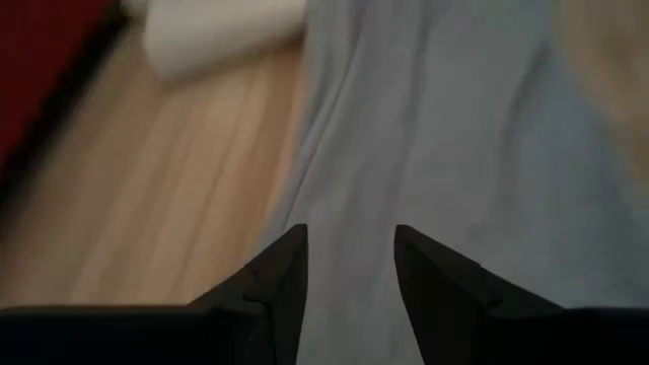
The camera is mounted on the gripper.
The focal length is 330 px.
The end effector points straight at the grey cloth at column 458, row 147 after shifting 8.4 centimetres to the right and 0.1 centimetres up.
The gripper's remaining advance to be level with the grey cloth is 13.5 centimetres.
